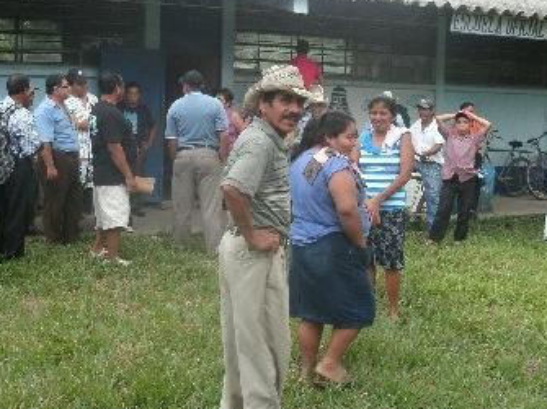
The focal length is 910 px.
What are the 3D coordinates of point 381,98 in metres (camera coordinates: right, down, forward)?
(0.73, -0.73, 6.32)

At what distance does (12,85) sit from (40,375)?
10.6ft

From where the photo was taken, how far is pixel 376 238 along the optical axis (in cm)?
629

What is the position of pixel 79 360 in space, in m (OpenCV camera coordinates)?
(-1.12, 0.90, 5.21)

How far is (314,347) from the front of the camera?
201 inches

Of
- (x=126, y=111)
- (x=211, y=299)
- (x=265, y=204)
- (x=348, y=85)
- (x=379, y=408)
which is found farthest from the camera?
(x=348, y=85)

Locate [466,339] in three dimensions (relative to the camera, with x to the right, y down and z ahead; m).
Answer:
(1.28, 0.91, 6.27)

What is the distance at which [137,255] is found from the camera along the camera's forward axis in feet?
27.6

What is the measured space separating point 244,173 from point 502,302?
4.04m

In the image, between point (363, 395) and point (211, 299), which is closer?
point (363, 395)

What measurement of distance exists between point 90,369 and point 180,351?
67 centimetres

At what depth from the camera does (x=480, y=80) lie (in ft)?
49.0

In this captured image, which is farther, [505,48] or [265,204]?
[505,48]

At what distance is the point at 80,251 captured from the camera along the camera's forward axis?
8.33 m

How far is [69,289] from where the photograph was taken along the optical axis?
23.0 feet

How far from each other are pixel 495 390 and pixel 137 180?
150 inches

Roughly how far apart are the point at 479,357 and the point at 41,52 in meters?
7.26

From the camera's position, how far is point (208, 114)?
835cm

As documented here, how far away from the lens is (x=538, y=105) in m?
15.7

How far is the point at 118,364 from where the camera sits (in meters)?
5.18

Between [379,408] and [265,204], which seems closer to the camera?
[265,204]

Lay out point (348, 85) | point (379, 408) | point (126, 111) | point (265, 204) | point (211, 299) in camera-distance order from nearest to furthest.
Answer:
point (265, 204)
point (379, 408)
point (211, 299)
point (126, 111)
point (348, 85)

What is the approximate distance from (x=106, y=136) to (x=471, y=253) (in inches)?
155
